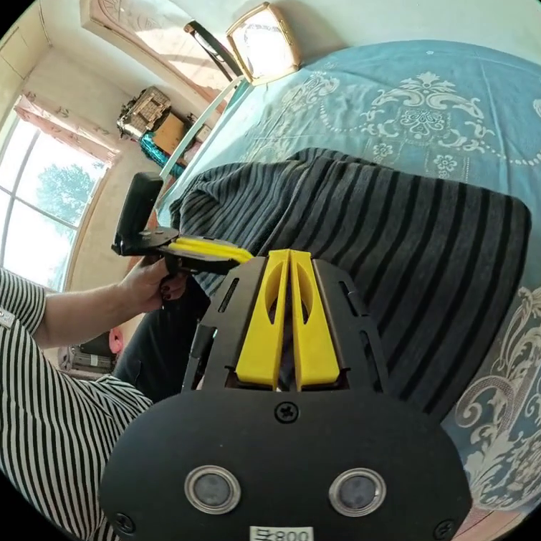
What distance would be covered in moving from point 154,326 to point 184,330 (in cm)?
6.1

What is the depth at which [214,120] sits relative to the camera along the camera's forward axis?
1481mm

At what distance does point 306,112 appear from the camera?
15.06 inches

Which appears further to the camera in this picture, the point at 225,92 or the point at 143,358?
the point at 225,92

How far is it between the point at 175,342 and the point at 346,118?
1.758ft

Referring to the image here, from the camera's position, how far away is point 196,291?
38.7 centimetres

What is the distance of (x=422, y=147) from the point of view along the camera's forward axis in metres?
0.196

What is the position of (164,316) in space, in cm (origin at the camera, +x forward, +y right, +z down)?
(36.0, -20.8, 9.1)

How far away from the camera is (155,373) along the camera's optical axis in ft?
0.989

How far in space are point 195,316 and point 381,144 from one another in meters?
0.450

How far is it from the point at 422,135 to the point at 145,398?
579 millimetres

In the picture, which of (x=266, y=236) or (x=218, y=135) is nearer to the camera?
(x=266, y=236)

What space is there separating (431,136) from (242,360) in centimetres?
35.2

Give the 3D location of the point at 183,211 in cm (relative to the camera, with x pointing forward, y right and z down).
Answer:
(45.9, -21.7, -14.3)

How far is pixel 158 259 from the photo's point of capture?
0.242m

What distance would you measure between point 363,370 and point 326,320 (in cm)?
2.5

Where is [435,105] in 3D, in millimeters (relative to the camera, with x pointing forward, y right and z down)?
(184, 269, -271)

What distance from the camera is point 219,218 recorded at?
0.412 meters

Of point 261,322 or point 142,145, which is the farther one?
point 142,145

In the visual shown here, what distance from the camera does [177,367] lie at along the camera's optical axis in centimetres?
32.0

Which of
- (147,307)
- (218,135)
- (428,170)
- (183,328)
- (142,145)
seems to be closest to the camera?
(428,170)

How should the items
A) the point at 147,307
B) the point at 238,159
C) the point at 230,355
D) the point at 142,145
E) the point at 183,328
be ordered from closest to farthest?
1. the point at 230,355
2. the point at 147,307
3. the point at 183,328
4. the point at 238,159
5. the point at 142,145

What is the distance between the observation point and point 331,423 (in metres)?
0.043
